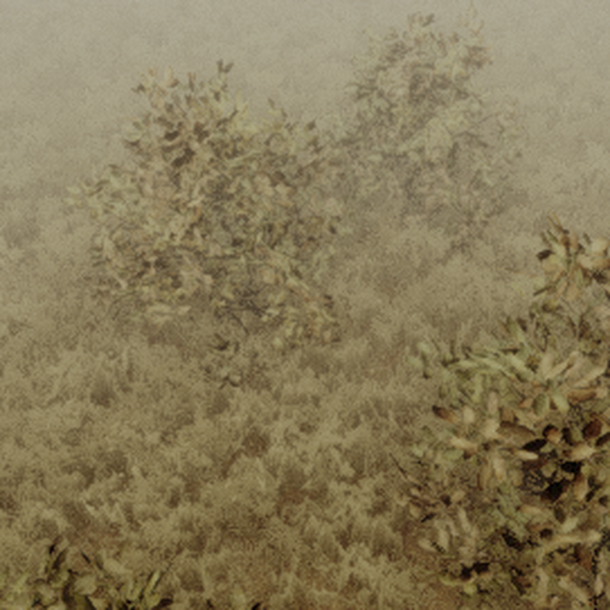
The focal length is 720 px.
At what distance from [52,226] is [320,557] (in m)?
5.46

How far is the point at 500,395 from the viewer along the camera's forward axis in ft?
13.6

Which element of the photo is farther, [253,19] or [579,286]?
[253,19]

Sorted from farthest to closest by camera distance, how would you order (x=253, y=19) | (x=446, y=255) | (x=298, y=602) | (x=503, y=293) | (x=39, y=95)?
(x=253, y=19) > (x=39, y=95) > (x=446, y=255) > (x=503, y=293) > (x=298, y=602)

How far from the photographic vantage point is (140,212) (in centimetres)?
638

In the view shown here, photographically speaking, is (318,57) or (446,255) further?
(318,57)

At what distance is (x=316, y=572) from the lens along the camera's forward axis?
5.62 metres

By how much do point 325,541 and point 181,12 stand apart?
13.1m

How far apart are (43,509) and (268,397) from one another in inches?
83.5

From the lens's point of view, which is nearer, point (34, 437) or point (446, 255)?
point (34, 437)

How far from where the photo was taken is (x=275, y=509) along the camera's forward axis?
19.8 feet

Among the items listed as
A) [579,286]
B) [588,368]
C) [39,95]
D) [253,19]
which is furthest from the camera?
[253,19]

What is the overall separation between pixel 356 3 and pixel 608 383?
13.7m

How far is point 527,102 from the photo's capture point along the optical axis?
10.9m

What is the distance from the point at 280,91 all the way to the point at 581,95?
479cm

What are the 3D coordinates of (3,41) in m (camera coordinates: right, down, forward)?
(-5.52, -4.85, 13.75)

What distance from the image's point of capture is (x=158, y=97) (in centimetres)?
686

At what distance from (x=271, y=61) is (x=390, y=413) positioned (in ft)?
27.7

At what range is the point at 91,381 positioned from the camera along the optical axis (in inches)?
282

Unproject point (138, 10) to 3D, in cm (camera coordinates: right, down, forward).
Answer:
(-323, -577, 1448)

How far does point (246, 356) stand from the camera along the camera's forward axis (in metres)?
7.33

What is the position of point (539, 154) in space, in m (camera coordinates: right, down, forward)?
(3.24, -2.07, 9.80)

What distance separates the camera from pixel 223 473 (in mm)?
6434
